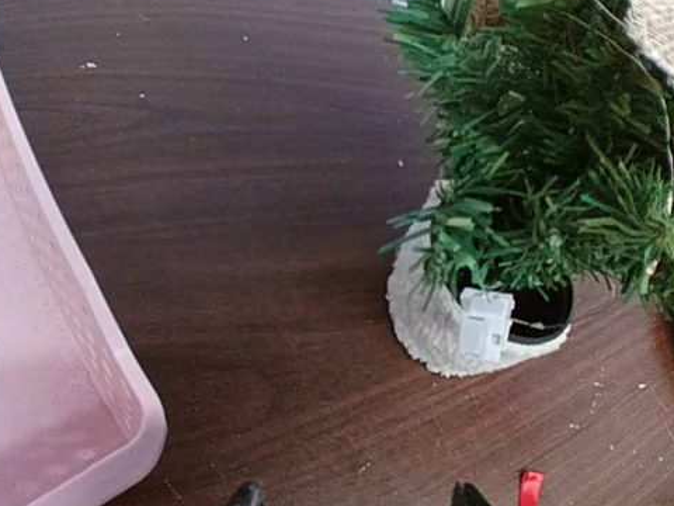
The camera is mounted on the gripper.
pixel <367, 236> depth from viewpoint = 30.7 cm
range pixel <31, 492> to pixel <254, 128> = 26.5 cm
pixel <336, 354> distance to camera = 25.3 cm
lens-to-pixel <31, 492> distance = 16.0 cm
